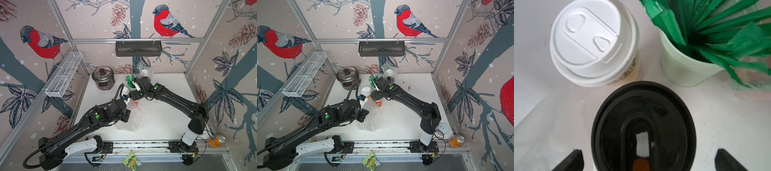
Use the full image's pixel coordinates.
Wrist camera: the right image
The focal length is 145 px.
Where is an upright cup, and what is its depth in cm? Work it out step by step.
Location: (643, 121)
Opposite edges: (591, 141), (696, 141)
Apparent size = 696 - 591 = 105 px
True size: about 8.4 cm
Depth = focal length * true size / apparent size = 145 * 8.4 / 105 = 11.6 cm
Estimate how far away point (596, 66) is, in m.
0.129
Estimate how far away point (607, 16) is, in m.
0.136
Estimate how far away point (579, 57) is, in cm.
13.1
